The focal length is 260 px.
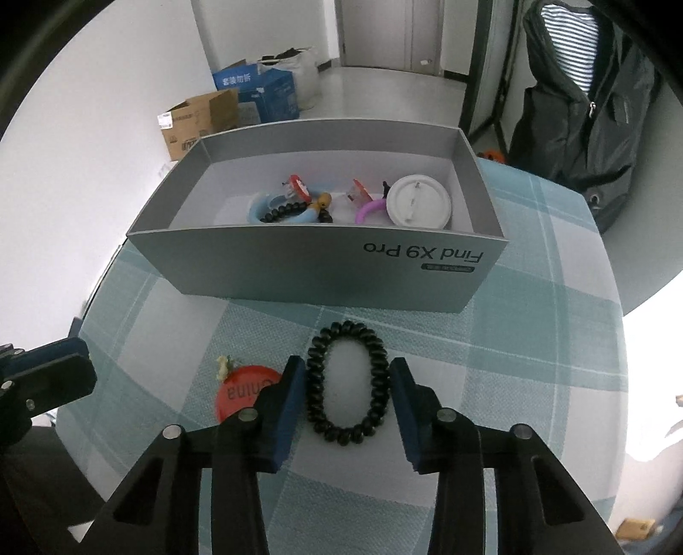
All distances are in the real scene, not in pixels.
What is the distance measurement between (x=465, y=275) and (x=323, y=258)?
2.39 inches

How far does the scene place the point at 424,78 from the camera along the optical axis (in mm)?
1459

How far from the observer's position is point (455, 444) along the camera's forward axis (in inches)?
2.48

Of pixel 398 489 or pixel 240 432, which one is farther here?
pixel 398 489

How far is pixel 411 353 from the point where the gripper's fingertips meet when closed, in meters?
0.032

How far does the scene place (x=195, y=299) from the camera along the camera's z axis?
0.151m

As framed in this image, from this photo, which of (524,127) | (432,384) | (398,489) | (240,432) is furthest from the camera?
(524,127)

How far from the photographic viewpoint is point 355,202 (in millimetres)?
163

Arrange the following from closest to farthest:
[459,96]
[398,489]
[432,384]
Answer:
[398,489] < [432,384] < [459,96]

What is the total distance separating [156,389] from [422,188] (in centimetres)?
21.1

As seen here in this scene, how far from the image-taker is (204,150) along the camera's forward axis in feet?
0.493

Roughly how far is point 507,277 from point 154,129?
1.116 m

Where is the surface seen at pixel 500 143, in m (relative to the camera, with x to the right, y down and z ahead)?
(0.706, -0.709, 0.918)

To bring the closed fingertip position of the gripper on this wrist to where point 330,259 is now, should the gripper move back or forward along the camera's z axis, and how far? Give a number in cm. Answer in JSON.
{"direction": "back", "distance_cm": 2.3}

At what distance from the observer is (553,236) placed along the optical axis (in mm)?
161

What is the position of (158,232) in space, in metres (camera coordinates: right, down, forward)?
(-0.089, -0.030, 0.097)

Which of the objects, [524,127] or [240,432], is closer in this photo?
[240,432]

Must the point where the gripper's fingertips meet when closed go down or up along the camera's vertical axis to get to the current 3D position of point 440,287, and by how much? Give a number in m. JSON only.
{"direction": "up", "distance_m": 0.041}

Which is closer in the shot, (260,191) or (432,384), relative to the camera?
(432,384)

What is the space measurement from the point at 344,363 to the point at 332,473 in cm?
5.6

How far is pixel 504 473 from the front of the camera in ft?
0.174

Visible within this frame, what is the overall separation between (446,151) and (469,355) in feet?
0.412

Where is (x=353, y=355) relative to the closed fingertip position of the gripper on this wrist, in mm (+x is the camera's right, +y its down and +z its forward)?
(1, -7, 2)

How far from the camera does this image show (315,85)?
3.587ft

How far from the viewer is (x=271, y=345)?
0.444 ft

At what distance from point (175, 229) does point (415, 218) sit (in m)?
0.133

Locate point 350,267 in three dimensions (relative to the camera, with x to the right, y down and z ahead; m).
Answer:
(0.001, -0.012, 0.110)
